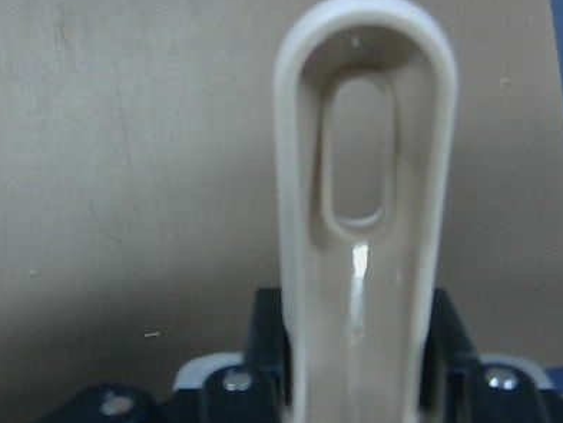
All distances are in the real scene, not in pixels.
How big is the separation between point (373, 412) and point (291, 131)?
0.247 feet

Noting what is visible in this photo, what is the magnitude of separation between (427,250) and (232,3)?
0.421 ft

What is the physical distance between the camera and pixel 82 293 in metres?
0.243

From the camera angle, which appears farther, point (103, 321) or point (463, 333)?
point (103, 321)

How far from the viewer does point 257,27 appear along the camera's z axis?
23.0 centimetres

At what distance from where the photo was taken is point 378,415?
0.163 meters

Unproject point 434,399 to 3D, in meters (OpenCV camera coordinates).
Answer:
(0.031, 0.037, 0.135)

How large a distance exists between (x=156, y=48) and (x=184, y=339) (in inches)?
4.06

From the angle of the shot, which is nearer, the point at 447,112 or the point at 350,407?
the point at 447,112

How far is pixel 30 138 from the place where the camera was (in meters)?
0.241

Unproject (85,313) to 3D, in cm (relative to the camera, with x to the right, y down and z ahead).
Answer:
(-7.0, 3.6, 24.4)

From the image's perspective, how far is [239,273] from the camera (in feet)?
0.780

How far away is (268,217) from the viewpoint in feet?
0.774

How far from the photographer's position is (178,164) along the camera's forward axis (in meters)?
0.237

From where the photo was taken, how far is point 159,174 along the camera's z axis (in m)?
0.238

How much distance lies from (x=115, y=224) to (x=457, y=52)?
0.439 ft

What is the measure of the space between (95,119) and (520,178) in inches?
5.90

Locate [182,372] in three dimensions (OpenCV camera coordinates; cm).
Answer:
(-2.3, 3.7, 15.9)

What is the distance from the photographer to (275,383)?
0.121m

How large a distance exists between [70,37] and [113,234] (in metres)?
0.071

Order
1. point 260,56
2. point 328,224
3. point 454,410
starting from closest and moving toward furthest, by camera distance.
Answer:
point 454,410, point 328,224, point 260,56

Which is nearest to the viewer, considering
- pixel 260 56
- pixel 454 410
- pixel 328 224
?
pixel 454 410

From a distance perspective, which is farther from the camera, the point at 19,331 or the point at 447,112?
the point at 19,331
